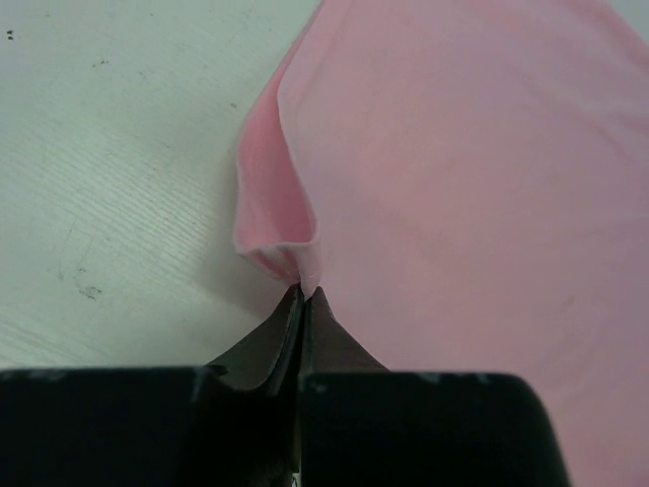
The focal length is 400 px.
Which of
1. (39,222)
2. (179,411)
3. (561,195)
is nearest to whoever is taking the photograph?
(179,411)

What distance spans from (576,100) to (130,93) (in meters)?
0.357

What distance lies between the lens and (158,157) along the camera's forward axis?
8.59 inches

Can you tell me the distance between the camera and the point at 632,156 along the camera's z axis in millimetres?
369

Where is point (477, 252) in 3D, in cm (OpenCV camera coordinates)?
(11.2, 0.3, 28.9)

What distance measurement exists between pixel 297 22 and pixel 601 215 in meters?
0.300

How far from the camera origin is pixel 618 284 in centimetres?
34.5

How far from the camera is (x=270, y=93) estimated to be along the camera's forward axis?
0.797ft

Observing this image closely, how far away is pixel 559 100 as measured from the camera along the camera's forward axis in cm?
33.8

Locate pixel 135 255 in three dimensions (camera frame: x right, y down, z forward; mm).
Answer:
(-99, 4, 209)

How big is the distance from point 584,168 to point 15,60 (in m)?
0.409

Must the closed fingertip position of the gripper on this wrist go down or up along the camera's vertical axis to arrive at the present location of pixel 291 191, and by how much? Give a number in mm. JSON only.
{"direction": "up", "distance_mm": 51}

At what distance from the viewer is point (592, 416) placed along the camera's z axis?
0.319 meters

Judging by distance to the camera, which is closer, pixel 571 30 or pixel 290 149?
pixel 290 149

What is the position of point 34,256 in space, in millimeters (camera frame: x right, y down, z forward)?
(-140, 4, 193)

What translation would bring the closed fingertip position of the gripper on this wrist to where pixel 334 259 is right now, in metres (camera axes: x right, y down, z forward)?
(0.012, -0.010, 0.096)

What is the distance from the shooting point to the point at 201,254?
0.726 ft

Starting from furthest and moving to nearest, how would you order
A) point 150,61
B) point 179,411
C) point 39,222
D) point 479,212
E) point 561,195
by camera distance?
point 561,195
point 479,212
point 150,61
point 39,222
point 179,411

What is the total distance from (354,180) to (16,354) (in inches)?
7.98

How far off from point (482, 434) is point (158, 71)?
0.246 meters

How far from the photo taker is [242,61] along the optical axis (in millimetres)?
241

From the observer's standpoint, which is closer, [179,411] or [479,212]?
[179,411]

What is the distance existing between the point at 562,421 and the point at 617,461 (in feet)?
0.235

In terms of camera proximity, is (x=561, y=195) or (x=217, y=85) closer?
(x=217, y=85)

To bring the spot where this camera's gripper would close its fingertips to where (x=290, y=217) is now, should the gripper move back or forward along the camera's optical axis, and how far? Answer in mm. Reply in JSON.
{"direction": "forward", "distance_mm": 89}

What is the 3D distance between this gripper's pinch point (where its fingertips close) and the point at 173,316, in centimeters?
10.0

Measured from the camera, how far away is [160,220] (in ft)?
0.707
